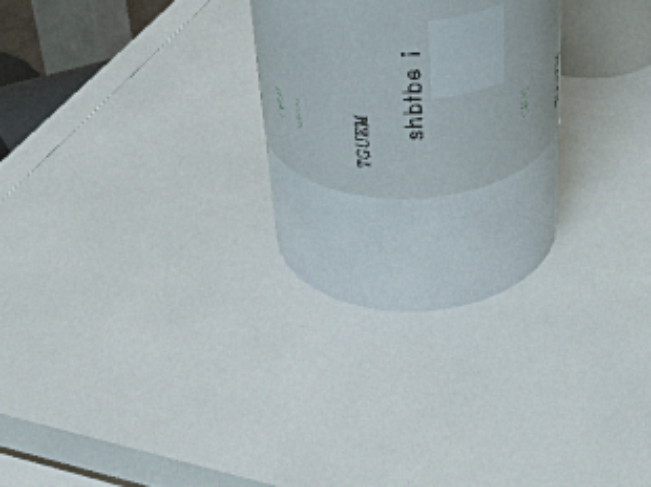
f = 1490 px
Tell me how far into the scene pixel (639, 372) sits, measured from the camera. Answer in inches. Return JSON. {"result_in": 15.9}
What's the camera depth reading for pixel (429, 460)? Answer in inches. Return JSON. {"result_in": 15.1}
Which one is farther, camera-wise: pixel (116, 30) or pixel (557, 93)? Return JSON. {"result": "pixel (116, 30)"}
Identify the one closer to the camera: pixel (30, 318) or pixel (45, 57). Return JSON. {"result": "pixel (30, 318)"}
how far away is pixel (118, 318) from the camera in this shot
Answer in inches. Return JSON. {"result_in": 17.4}
Could you tell me how far apart pixel (639, 372) and pixel (557, 93) really are? Answer in inches. Return JSON. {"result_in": 3.3}
